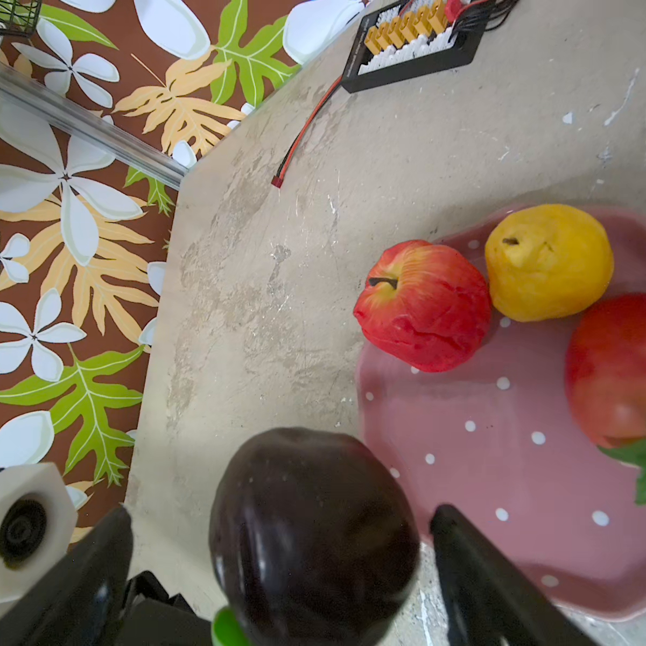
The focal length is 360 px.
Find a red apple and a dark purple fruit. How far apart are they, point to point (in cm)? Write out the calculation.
Red apple: pixel (424, 301), depth: about 19.2 cm
Dark purple fruit: pixel (313, 523), depth: about 8.7 cm
Offset in the image plane: about 8.9 cm
Depth offset = 19.2 - 8.7 = 10.5 cm
Total distance = sqrt(offset in the image plane^2 + depth offset^2) = sqrt(8.9^2 + 10.5^2) = 13.8 cm
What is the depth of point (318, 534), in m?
0.086
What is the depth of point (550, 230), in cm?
16.9
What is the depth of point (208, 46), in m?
0.515
